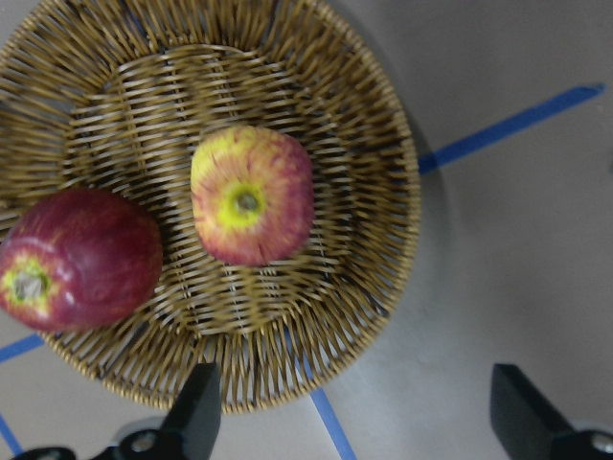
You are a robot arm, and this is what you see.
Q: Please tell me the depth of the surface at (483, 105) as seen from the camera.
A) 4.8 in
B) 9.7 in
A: B
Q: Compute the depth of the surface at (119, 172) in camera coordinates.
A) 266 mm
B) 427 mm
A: A
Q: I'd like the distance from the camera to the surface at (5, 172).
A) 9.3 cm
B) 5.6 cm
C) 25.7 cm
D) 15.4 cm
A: C
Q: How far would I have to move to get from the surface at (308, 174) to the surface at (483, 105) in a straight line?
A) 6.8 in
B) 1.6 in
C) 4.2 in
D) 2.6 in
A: C
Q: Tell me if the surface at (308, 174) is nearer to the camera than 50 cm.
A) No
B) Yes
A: B
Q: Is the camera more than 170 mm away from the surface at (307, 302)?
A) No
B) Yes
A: B
